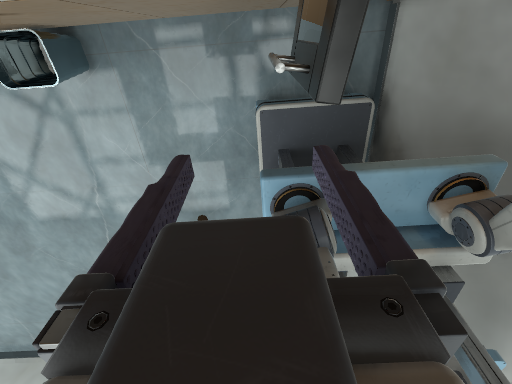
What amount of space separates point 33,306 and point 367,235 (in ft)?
10.754

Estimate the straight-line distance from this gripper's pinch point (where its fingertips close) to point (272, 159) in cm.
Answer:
113.2

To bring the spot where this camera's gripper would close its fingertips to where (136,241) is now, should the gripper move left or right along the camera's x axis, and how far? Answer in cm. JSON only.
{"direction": "left", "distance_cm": 4.3}

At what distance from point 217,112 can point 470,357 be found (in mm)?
1328

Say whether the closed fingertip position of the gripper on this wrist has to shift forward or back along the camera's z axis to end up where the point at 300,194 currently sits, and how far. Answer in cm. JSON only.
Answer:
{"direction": "forward", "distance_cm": 40.1}

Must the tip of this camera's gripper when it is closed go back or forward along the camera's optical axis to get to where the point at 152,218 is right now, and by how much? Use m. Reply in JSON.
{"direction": "back", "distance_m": 0.060}

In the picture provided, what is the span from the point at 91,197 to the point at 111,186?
183 mm

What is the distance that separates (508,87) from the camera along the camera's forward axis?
62.6cm

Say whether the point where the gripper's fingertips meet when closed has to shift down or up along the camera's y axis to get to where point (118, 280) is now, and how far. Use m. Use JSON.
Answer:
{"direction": "down", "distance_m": 0.049}

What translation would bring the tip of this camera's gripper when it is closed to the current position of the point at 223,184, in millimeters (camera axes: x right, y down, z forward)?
(-211, -29, 1457)

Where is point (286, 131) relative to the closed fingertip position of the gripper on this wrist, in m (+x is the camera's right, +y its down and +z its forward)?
(0.151, -0.274, 1.039)

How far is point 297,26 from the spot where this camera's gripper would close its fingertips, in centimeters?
36.4

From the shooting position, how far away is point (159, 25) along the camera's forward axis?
1.154m

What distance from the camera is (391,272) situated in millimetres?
75

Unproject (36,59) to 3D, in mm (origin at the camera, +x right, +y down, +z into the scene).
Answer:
(-1039, -627, 1172)

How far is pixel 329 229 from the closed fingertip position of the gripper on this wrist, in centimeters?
32.9

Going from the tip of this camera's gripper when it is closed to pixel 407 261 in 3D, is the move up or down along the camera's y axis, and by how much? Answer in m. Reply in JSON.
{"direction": "down", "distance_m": 0.042}

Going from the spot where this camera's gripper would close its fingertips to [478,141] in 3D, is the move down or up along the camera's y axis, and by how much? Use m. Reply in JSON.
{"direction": "up", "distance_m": 0.127}

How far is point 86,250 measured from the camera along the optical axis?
6.368 ft

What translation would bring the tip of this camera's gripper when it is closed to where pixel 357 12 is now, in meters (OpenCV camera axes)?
(0.095, -0.142, 0.057)
